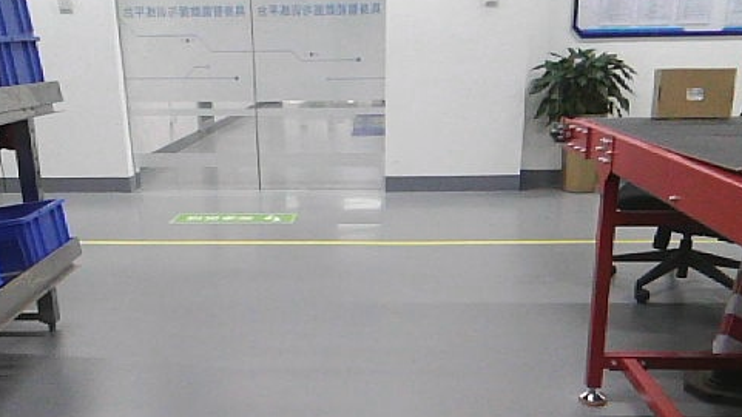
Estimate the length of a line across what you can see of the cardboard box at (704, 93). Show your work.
Real size ≈ 25.0 cm
Opposite edges: (654, 93), (733, 93)
Size in pixels = 733 - 654 = 79 px
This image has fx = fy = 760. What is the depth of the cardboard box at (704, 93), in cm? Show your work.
Distance from the camera = focal length · real size / size in pixels = 760 · 25.0 / 79 = 240.5 cm
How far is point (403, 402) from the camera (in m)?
2.277
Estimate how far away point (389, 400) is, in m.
2.290
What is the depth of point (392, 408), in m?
2.235
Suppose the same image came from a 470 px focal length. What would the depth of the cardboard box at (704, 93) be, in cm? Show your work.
Distance from the camera = focal length · real size / size in pixels = 470 · 25.0 / 79 = 148.7 cm
